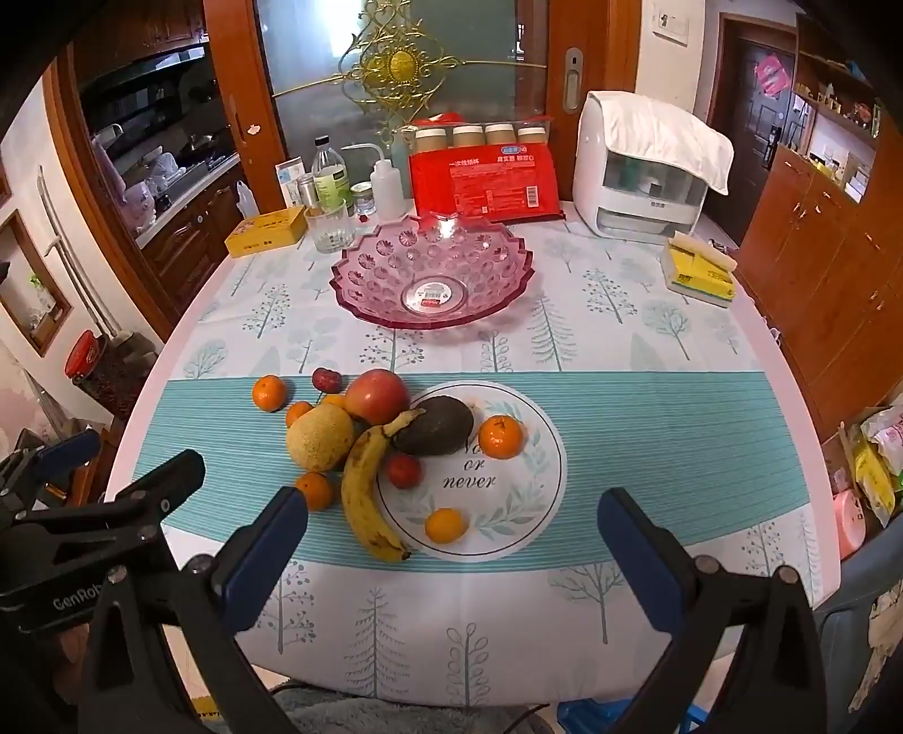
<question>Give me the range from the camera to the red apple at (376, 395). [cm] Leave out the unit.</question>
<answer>33.4</answer>
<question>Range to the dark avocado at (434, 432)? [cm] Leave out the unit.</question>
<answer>32.3</answer>
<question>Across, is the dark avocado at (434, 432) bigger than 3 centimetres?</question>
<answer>yep</answer>
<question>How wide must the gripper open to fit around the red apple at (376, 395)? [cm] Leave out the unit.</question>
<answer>6.4</answer>
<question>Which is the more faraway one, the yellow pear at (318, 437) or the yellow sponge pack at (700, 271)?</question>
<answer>yellow sponge pack</answer>
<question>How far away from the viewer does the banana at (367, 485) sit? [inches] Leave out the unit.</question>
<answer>12.3</answer>
